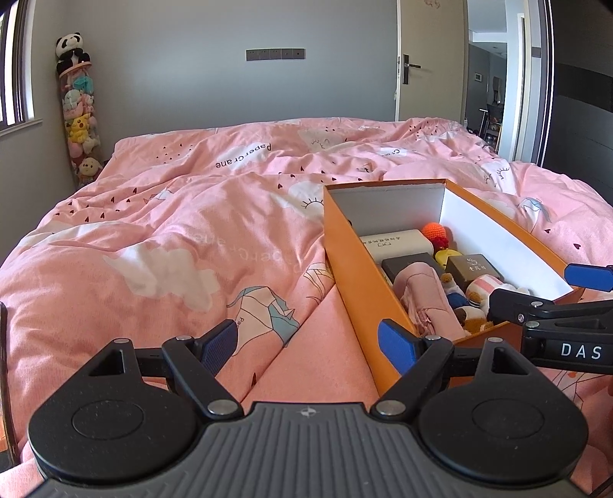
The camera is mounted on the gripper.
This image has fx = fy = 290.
[request] So is the spot at (x=529, y=131) further from the camera than 300 cm, would you say?
[reply] No
[request] Is it the case that the pink printed duvet at pixel (x=172, y=230) is closer to the camera than the spot at (x=356, y=96)?
[reply] Yes
[request] Give me the range from the camera to the spot at (x=301, y=102). I need it in cm. Digits only.
[reply] 181
[request] Depth-wise, the spot at (x=151, y=108) or the spot at (x=478, y=110): which comes first?
[reply] spot at (x=151, y=108)
[request] Depth of the spot at (x=196, y=96) from the viewer, in cm? Digits only.
[reply] 158
[request] What's the camera depth reading for the spot at (x=283, y=103), in cm? Digits only.
[reply] 179
[request] Kindly provide the distance between the pink printed duvet at pixel (x=172, y=230) and the spot at (x=478, y=110). I need it in cm. Digits only.
[reply] 445
